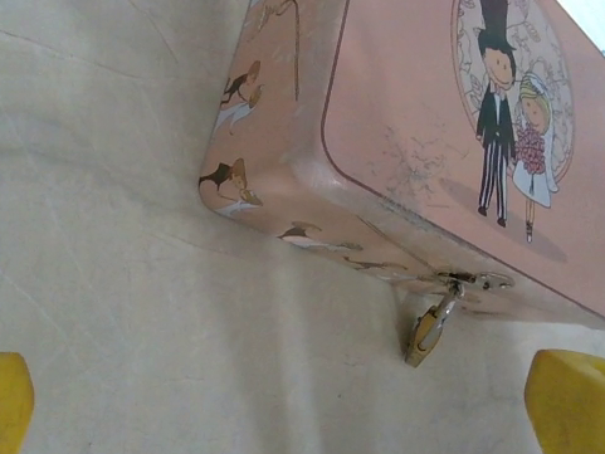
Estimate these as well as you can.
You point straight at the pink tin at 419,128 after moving 5.6 cm to the right and 1.1 cm up.
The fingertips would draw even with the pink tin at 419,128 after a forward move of 11.5 cm.
